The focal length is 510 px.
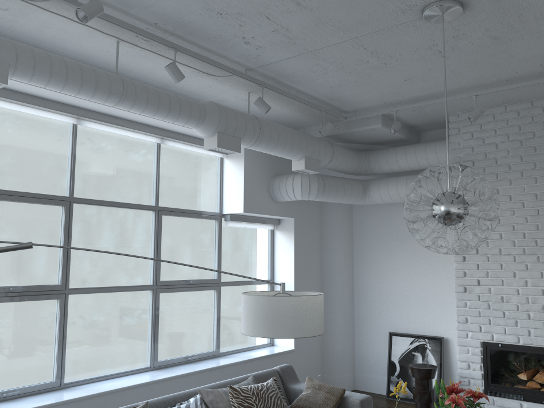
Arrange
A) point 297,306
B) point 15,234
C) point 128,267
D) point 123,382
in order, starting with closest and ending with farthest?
point 297,306, point 123,382, point 15,234, point 128,267

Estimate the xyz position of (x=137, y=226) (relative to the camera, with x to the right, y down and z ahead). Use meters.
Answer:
(-6.20, 1.03, 23.57)

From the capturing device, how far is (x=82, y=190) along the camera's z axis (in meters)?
21.2

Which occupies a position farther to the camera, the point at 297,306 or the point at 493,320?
the point at 493,320

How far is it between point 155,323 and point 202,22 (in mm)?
2910

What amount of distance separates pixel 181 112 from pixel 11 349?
57.5ft

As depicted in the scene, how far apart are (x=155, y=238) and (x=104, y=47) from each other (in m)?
1.92

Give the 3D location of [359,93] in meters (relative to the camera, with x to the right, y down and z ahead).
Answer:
(0.84, -1.05, 4.84)

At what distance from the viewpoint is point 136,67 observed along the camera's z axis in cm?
423

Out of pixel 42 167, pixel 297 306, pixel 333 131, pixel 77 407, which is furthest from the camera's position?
pixel 42 167

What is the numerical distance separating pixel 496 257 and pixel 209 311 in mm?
21877

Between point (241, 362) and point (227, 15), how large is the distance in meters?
3.54

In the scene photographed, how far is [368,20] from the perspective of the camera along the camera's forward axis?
11.0ft

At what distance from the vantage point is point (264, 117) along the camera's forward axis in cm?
566

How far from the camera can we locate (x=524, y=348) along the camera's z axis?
4.80 metres

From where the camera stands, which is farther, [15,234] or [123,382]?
[15,234]

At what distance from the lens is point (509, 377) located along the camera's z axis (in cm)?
488

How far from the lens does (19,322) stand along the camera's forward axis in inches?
735

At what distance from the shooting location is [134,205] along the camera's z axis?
485 cm

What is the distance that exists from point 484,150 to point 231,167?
8.86 ft

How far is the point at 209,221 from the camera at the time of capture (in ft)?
88.1

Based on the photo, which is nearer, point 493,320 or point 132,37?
point 132,37

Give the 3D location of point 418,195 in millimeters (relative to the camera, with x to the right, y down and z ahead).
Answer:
(857, -50, 2960)
